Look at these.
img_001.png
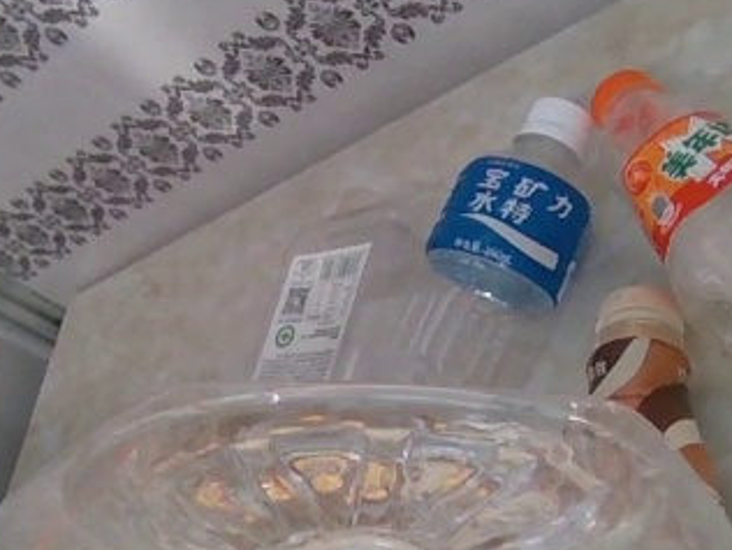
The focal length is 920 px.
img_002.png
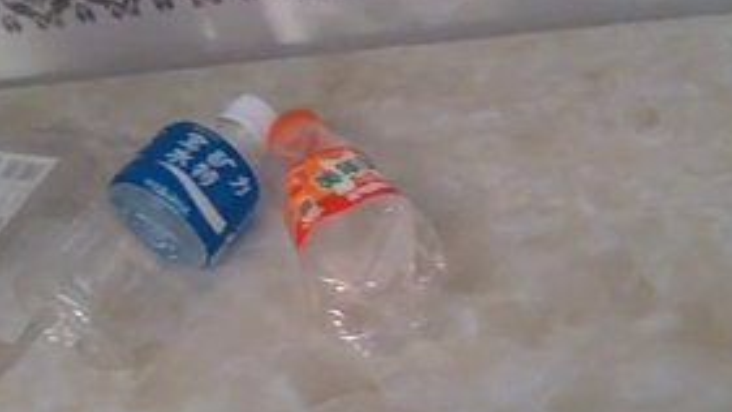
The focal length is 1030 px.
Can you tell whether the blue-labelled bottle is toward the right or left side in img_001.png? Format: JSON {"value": "right"}
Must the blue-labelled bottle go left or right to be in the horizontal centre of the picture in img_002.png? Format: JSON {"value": "right"}
